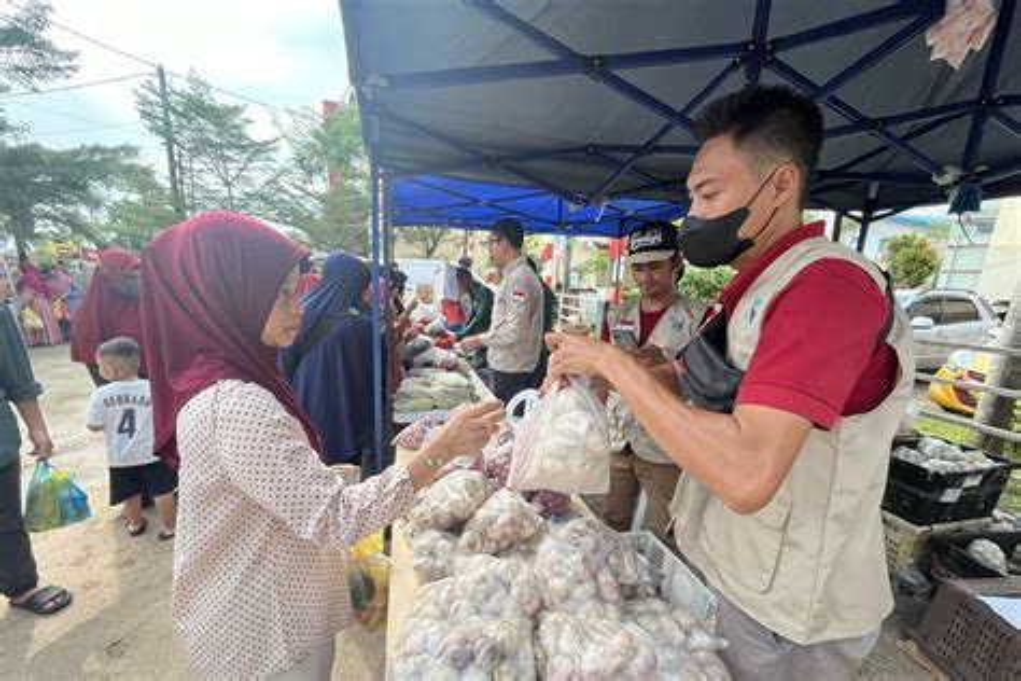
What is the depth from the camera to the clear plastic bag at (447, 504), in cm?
147.1
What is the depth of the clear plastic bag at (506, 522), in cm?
130.9
